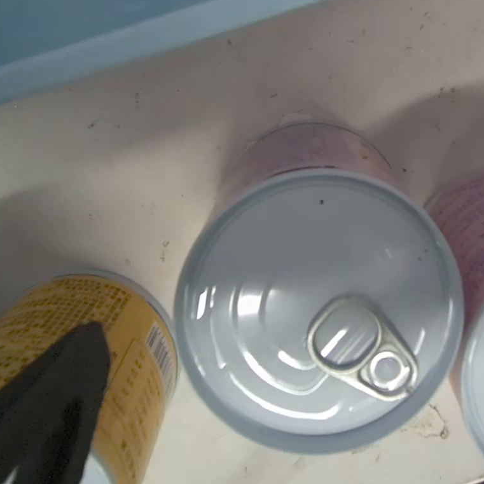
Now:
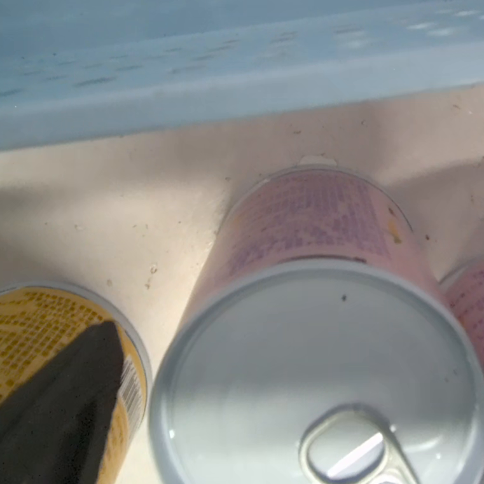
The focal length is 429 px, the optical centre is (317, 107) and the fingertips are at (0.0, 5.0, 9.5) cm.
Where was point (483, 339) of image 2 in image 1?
[458, 238]
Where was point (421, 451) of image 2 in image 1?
[410, 326]
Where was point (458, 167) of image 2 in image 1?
[421, 102]
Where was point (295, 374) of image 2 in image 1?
[292, 275]
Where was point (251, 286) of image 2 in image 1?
[241, 204]
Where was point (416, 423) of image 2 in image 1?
[401, 302]
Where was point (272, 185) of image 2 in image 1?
[258, 144]
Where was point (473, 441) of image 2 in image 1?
[452, 311]
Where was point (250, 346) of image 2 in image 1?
[251, 257]
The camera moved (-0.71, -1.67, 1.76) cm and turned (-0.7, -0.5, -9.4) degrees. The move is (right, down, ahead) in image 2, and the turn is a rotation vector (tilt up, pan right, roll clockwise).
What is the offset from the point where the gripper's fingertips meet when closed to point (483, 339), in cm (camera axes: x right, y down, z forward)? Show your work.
Match in image 1: (458, 238)
Lens distortion: small
Corrected for the turn = (458, 238) rotated by (0.7, 0.5, 9.4) degrees = (439, 254)
Parallax in y = 254 - 339 = -85 px
Pixels from centre = 254 - 107 = 147 px
Depth = (focal length * move down - pixels from centre * move ahead) / parallax = (429 * (-1.67) - 147 * 1.76) / (-85) = (-716.43 - 258.72) / (-85) = -975.15 / (-85) = 11.5 cm
Right of the camera: about 4.5 cm
Down from the camera: about 5.8 cm
Offset = (right, down, depth) - fingertips = (4.5, 5.8, 11.5) - (0.0, 5.0, 9.5) = (4.5, 0.8, 2.0) cm
Is that point where the fingertips would close? maybe
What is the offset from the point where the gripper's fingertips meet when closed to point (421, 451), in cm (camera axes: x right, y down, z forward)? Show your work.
Match in image 1: (410, 326)
Lens distortion: small
Corrected for the turn = (410, 326) rotated by (0.7, 0.5, 9.4) degrees = (377, 332)
Parallax in y = 332 - 451 = -119 px
Pixels from centre = 332 - 107 = 225 px
Depth = (focal length * move down - pixels from centre * move ahead) / parallax = (429 * (-1.67) - 225 * 1.76) / (-119) = (-716.43 - 396) / (-119) = -1112.43 / (-119) = 9.3 cm
Right of the camera: about 2.3 cm
Down from the camera: about 7.0 cm
Offset = (right, down, depth) - fingertips = (2.3, 7.0, 9.3) - (0.0, 5.0, 9.5) = (2.3, 2.0, -0.2) cm
Is that point where the fingertips would close? maybe
